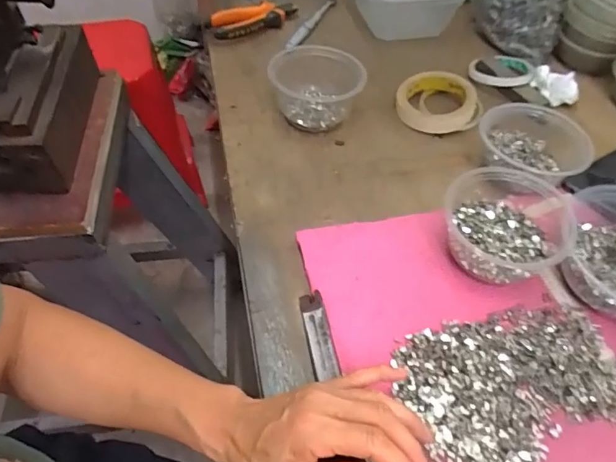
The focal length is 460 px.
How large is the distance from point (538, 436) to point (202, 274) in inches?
38.85

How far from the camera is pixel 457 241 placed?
422mm

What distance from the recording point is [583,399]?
0.363m

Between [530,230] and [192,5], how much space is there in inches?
54.86

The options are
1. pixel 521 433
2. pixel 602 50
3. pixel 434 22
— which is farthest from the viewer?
pixel 434 22

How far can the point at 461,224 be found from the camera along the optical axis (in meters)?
0.437

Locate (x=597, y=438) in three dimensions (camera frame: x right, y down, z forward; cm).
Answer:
(22.2, 15.9, 34.9)

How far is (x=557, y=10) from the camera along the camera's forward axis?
2.156 ft

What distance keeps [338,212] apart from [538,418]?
260mm

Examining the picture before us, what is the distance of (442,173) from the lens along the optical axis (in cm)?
53.2

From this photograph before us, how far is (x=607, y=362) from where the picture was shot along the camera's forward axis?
382 millimetres

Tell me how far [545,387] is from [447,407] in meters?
0.086

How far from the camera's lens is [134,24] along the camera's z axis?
1.131m

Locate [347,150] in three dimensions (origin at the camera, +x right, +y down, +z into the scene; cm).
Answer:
(4.8, -9.9, 55.6)

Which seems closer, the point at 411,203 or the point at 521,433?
the point at 521,433

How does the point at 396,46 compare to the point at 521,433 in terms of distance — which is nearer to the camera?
the point at 521,433

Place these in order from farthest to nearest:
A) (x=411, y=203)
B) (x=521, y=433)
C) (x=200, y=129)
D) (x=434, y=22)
(x=200, y=129)
(x=434, y=22)
(x=411, y=203)
(x=521, y=433)

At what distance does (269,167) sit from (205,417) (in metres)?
0.285

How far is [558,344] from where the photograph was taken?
1.270 ft

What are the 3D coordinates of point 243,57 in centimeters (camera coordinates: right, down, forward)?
(-9.1, -24.8, 65.5)

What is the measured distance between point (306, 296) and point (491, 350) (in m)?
0.164

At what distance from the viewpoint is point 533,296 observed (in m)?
0.423

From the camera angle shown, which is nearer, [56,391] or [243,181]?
[56,391]
